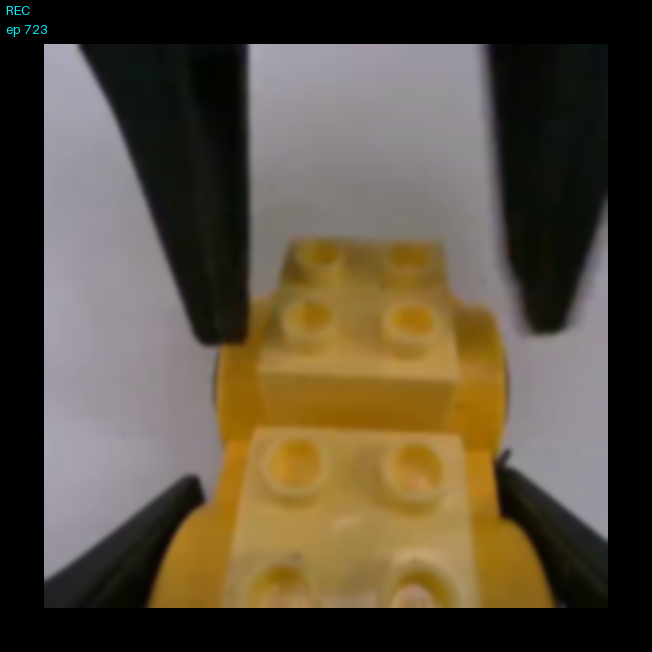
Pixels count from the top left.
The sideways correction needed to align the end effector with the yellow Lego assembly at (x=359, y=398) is 2 millimetres to the right.
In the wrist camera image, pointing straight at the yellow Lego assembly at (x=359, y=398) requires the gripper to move up.
